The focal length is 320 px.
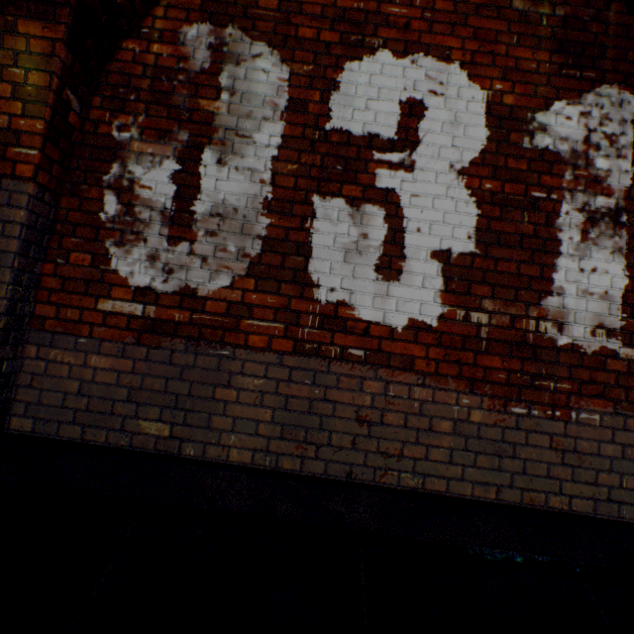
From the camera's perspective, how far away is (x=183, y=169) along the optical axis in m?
2.16

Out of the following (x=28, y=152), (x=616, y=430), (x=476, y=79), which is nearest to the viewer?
(x=28, y=152)

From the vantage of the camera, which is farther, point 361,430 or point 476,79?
point 476,79

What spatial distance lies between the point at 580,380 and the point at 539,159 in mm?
1527

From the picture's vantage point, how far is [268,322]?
6.86 feet

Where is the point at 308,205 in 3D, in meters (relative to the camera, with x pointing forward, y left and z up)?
(2.16, 0.06, 0.76)

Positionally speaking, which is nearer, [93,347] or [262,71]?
[93,347]

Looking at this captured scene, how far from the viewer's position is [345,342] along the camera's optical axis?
2.09 m

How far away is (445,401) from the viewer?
6.77 ft

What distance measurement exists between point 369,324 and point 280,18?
227 cm

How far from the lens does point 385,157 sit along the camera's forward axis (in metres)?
2.19

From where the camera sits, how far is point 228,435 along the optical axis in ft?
6.66

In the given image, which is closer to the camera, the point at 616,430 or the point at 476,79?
the point at 616,430

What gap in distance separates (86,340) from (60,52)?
175cm

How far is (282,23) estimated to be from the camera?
226 cm

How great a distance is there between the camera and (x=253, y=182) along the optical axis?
2164mm

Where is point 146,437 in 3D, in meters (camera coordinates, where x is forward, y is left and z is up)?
(2.02, 1.09, -0.77)

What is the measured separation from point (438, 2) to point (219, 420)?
130 inches

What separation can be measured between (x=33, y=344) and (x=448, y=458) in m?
2.79

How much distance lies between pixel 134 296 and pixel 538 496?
2919 mm

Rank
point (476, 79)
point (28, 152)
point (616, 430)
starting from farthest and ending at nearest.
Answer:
1. point (476, 79)
2. point (616, 430)
3. point (28, 152)

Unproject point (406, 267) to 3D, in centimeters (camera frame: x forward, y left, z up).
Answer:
(213, -60, 33)

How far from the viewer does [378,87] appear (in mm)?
2229
